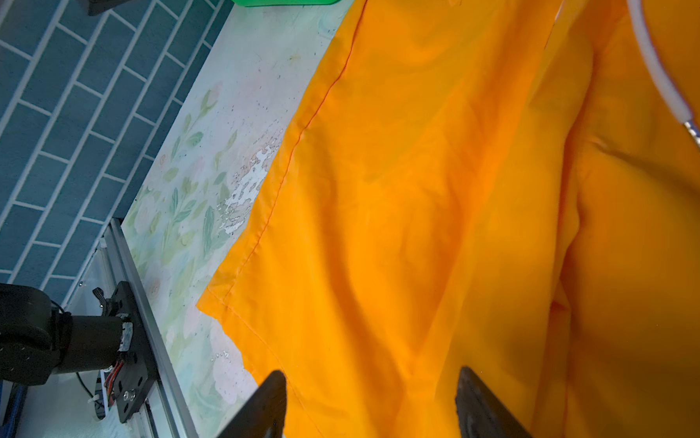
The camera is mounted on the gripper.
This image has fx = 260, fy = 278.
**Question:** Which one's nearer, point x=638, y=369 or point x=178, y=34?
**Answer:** point x=638, y=369

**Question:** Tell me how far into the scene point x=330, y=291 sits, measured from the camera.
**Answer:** 0.190 m

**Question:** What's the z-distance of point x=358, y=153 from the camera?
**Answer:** 0.234 m

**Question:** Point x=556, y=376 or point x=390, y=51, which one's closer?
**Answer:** point x=556, y=376

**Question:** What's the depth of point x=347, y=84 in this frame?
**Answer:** 0.269 m

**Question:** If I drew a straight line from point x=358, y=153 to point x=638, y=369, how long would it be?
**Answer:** 0.206 m

